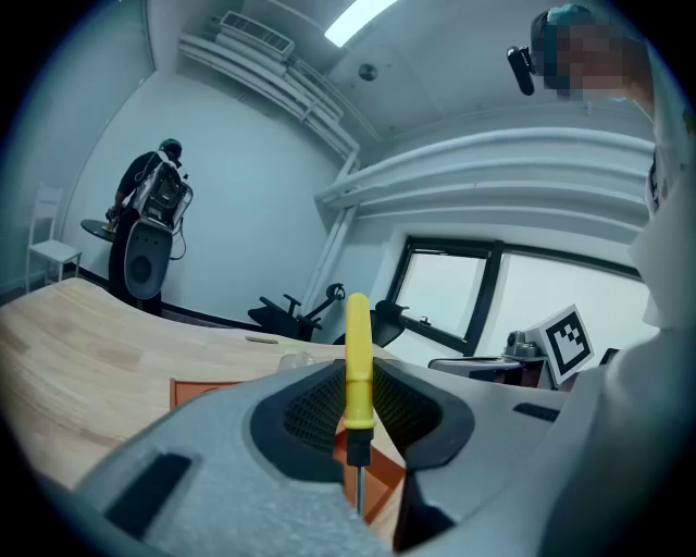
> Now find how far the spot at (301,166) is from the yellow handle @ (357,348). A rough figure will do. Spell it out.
Two hundred forty-five centimetres
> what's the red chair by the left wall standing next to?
the chair is white, not red, and it's near a small round table
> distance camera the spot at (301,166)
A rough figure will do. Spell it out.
One hundred eighty-nine centimetres
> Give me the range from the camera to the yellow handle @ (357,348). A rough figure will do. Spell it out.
Ten centimetres
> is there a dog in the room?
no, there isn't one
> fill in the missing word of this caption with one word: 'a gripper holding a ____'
screwdriver
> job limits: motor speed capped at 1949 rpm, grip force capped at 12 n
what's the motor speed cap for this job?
1949 rpm
